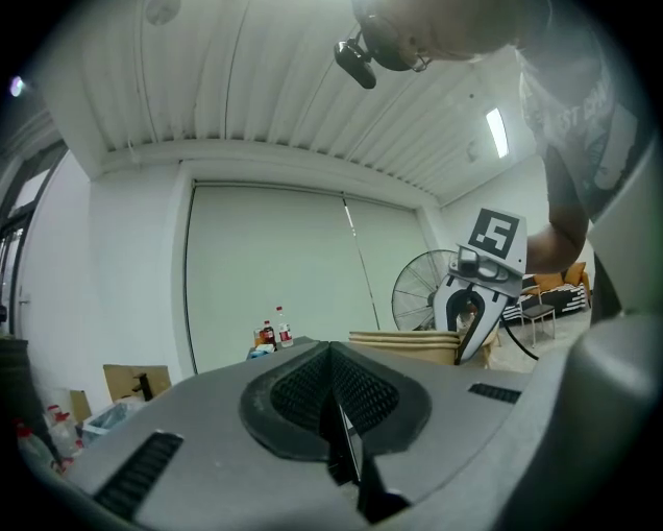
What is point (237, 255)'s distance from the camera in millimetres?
1218

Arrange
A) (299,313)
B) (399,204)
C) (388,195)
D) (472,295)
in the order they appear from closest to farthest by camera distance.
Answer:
(472,295)
(299,313)
(388,195)
(399,204)

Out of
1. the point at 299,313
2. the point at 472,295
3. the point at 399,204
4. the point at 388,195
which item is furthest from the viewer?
the point at 399,204

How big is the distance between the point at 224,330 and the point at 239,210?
108.3 centimetres

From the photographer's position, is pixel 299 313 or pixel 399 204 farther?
pixel 399 204

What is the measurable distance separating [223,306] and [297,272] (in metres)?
0.677

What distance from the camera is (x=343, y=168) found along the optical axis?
186.5cm

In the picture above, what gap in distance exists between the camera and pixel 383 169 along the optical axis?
2200 mm

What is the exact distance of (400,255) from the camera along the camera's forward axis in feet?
7.153

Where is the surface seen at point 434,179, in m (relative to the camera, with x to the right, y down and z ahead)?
(2.026, -1.692, 2.549)

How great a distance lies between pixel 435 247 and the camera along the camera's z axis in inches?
102.25

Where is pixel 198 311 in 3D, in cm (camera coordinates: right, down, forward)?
(-100.1, 34.7, 95.4)

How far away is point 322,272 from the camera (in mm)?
1520

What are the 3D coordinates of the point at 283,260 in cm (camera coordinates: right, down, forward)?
(-43.9, -4.7, 138.6)

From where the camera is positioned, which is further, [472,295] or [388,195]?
[388,195]

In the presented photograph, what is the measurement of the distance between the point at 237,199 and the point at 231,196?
0.069m

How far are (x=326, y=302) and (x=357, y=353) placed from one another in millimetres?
1379

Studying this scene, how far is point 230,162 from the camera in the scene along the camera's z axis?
4.023 ft

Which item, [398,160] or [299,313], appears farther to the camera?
[398,160]

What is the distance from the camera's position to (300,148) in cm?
160.7

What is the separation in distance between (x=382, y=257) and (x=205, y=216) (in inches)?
78.72

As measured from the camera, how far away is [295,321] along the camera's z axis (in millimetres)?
1259

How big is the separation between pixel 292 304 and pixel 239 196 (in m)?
1.197
